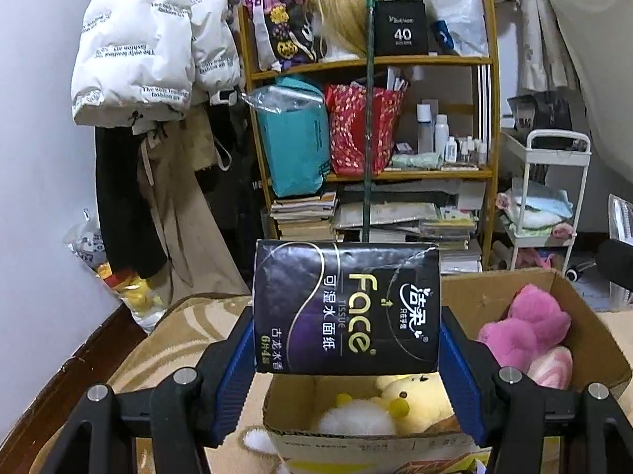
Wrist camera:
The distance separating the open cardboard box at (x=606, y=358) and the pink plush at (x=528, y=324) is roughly 8 cm.
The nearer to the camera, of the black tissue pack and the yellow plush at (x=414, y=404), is the black tissue pack.
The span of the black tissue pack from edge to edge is 5 cm.
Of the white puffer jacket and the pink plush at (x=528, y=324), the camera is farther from the white puffer jacket.
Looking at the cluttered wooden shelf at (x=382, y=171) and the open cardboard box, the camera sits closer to the open cardboard box.
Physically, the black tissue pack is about 6 cm in length.
